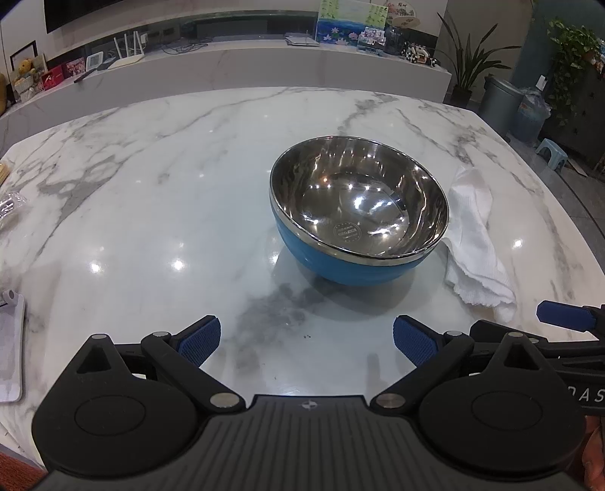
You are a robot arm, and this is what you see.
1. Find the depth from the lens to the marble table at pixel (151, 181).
27.1cm
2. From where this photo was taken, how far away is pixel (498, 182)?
35.0cm
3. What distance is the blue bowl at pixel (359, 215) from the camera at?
20.8cm
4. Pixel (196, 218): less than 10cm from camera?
No
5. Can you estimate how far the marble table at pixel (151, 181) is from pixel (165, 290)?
14.5cm
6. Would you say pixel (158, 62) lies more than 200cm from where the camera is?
No
